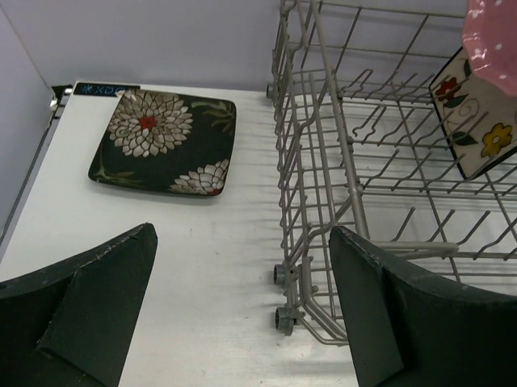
If this photo were cut into a left photo and a right photo, which one, left or right, would the pink plate near [489, 36] mostly fit into? Right
Between saying the pink plate near [489, 36] is on the photo's right and saying it is on the photo's left, which is the mistake, the first or the second? The second
For the slowest grab of the black floral square plate near [167, 141], should the gripper parked at the right or left edge of the picture be used? Right
